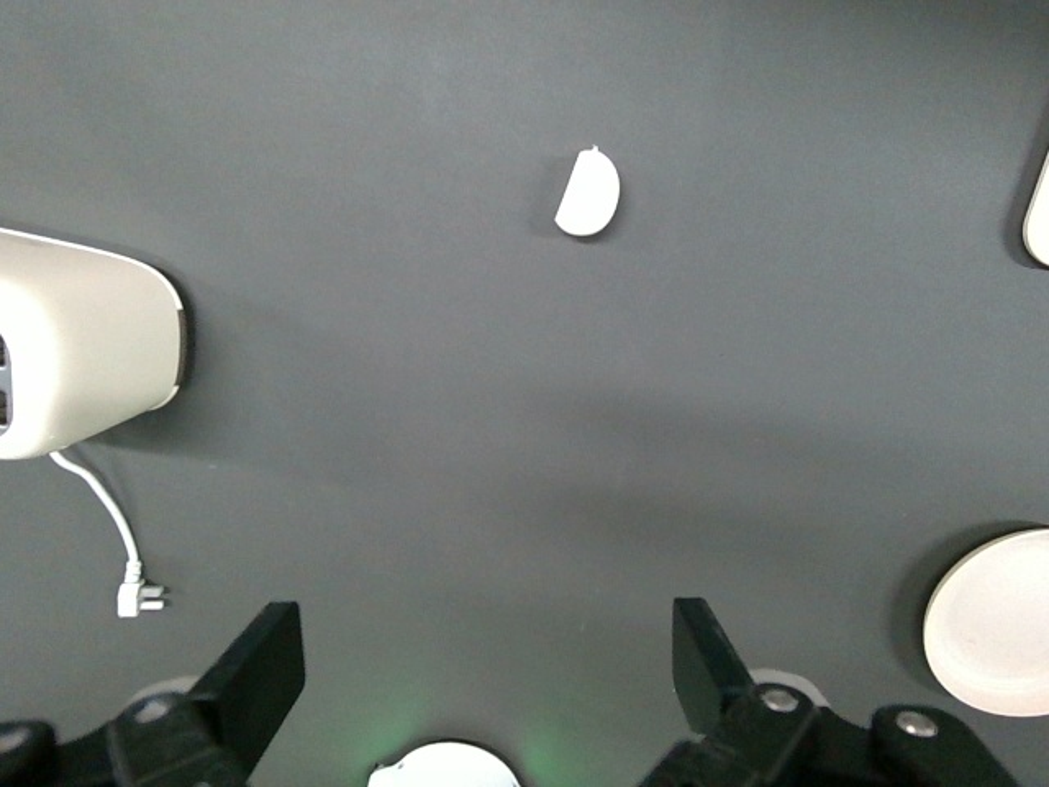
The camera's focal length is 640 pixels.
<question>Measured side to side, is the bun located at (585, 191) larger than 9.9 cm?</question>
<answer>no</answer>
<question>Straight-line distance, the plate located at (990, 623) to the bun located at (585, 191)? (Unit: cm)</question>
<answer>roughly 54.9 cm</answer>
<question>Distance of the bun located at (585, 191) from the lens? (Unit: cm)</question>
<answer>Depth: 48.7 cm.</answer>
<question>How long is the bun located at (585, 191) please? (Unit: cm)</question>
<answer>Around 6.6 cm, longest side.</answer>
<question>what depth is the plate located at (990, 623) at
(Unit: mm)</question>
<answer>Estimated at 592 mm.</answer>
